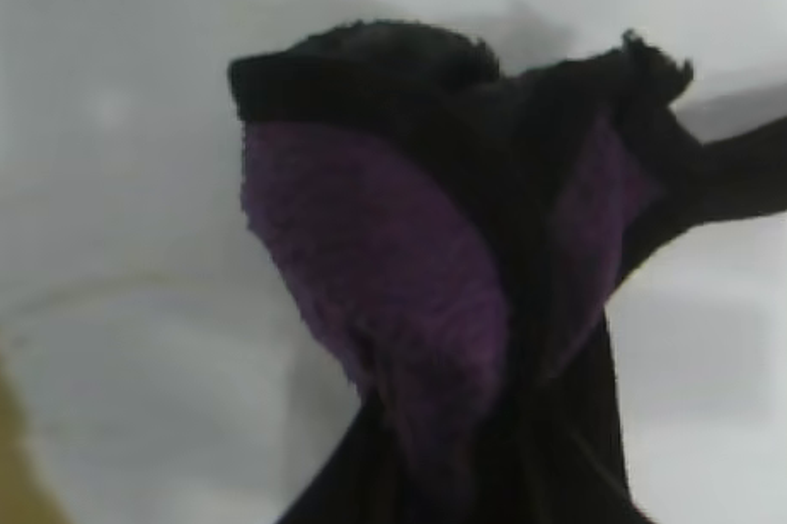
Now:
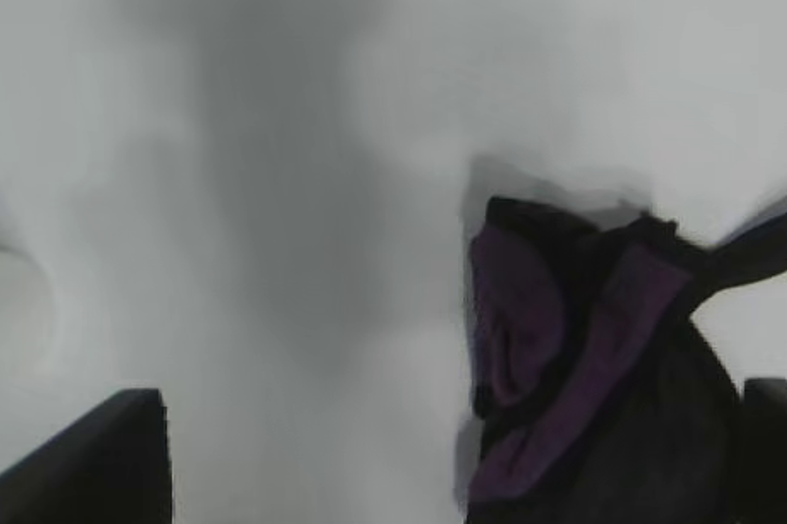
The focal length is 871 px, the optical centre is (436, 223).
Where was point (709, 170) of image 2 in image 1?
[705, 370]
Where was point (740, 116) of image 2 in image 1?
[752, 280]
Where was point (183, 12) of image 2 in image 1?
out of view
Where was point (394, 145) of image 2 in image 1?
[177, 332]
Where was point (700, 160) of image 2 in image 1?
[691, 353]
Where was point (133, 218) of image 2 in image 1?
out of view
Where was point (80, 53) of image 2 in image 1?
out of view
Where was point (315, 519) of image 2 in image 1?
out of view
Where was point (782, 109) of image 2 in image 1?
out of view
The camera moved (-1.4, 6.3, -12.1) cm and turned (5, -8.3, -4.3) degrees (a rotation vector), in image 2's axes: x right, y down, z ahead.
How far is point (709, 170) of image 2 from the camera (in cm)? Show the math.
Match in image 1: (705, 370)
Lens distortion: small
Without the rotation = (705, 370) rotated by (-5, 8.3, 4.3) degrees = (842, 487)
Disparity in y = 487 − 170 = 317 px
Pixels from centre = 487 − 223 = 264 px
Depth = (focal length × move down − pixels from centre × move ahead) ÷ disparity = (871 × 6.3 − 264 × (-12.1)) ÷ 317 = (5487.3 − (-3194.4)) ÷ 317 = 8681.7 ÷ 317 = 27.4 cm
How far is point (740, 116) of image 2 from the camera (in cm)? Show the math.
Match in image 1: (752, 280)
Lens distortion: small
Without the rotation = (752, 280) rotated by (-5, 8.3, 4.3) degrees = (900, 394)
Disparity in y = 394 − 116 = 278 px
Pixels from centre = 394 − 223 = 171 px
Depth = (focal length × move down − pixels from centre × move ahead) ÷ disparity = (871 × 6.3 − 171 × (-12.1)) ÷ 278 = (5487.3 − (-2069.1)) ÷ 278 = 7556.4 ÷ 278 = 27.2 cm
